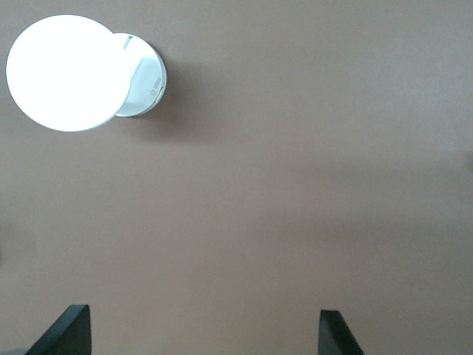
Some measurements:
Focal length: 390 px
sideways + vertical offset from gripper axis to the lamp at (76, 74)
left: 5.5 inches, up: 5.9 inches

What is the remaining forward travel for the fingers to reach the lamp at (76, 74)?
about 9.0 inches

